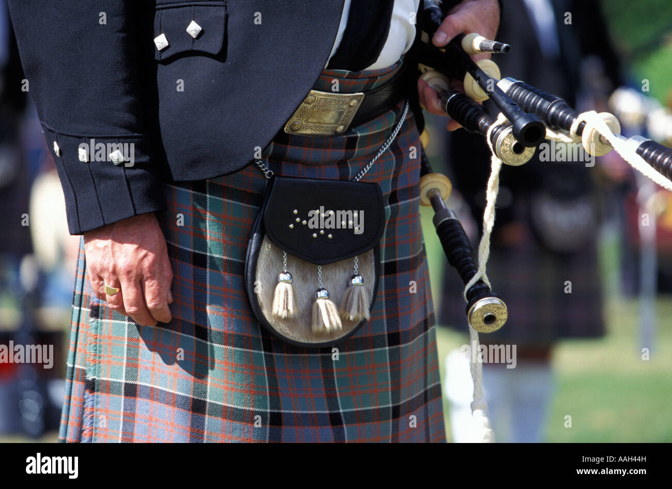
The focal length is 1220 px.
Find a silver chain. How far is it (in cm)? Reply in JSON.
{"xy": [369, 165], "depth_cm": 162.3}
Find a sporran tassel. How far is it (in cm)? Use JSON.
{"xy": [284, 295], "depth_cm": 153.2}
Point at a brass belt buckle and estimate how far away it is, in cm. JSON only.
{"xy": [324, 113], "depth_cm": 154.6}
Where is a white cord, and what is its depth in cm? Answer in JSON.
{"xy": [479, 273], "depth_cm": 162.1}
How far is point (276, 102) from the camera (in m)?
1.483
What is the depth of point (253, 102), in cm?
148.4
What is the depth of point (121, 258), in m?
1.495
